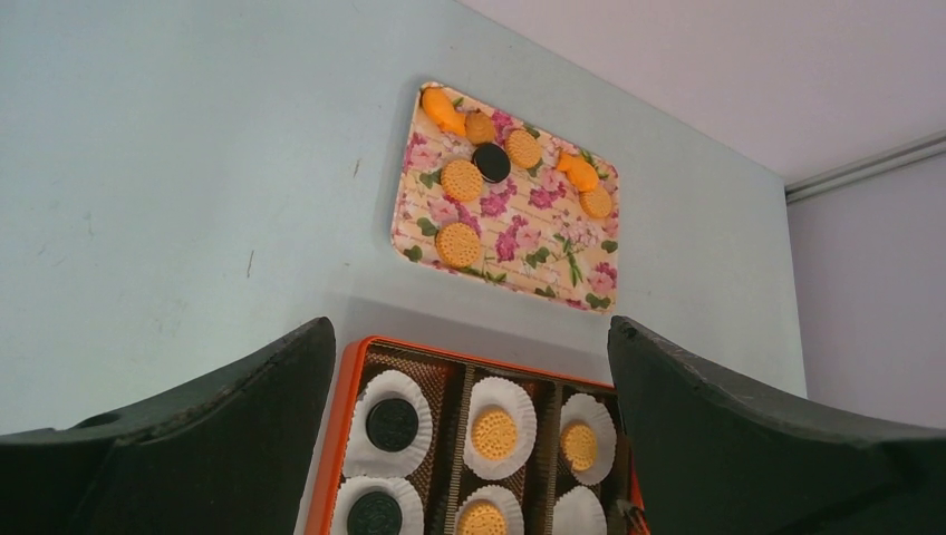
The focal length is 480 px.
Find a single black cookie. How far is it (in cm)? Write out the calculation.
Pixel: (491, 163)
Edges: (480, 145), (503, 178)
Size in the image = √((503 − 480)² + (178 − 145)²) = 40 px
Real size ≈ 4.6 cm
Depth = focal length × real size / size in the image = 480 × 4.6 / 40 = 55.2 cm
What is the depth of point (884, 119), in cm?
72.6
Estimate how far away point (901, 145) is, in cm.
77.9
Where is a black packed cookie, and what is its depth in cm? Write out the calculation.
Pixel: (392, 424)
Edges: (392, 398), (392, 451)
Size in the image = 451 − 398 = 53 px
Real size ≈ 4.6 cm
Depth = focal length × real size / size in the image = 480 × 4.6 / 53 = 41.7 cm
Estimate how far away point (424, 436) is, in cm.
43.9
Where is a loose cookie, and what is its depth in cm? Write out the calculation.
Pixel: (462, 178)
Edges: (445, 165), (477, 197)
Size in the image = √((477 − 445)² + (197 − 165)²) = 45 px
Real size ≈ 4.9 cm
Depth = focal length × real size / size in the image = 480 × 4.9 / 45 = 52.3 cm
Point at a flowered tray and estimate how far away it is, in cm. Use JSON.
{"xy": [536, 251], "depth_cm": 56.5}
